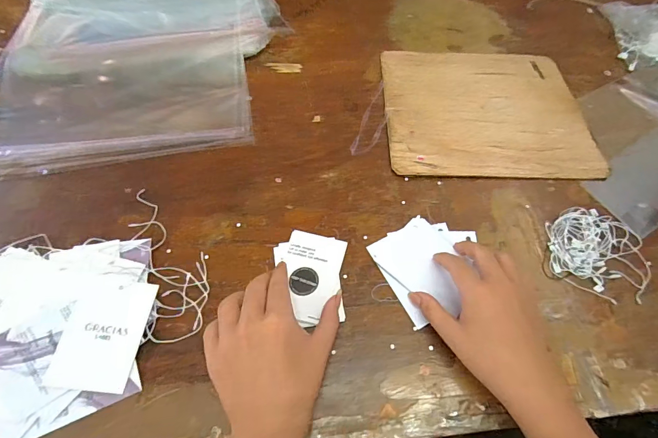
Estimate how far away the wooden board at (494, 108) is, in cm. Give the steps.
Opposite edges: (384, 113), (583, 118)
True size ≈ 29.1 cm
Apparent size = √((583 - 384)² + (118 - 113)²) = 199 px
Focal length ≈ 370 px
Distance = focal length × true size / apparent size = 370 × 29.1 / 199 = 54.1 cm
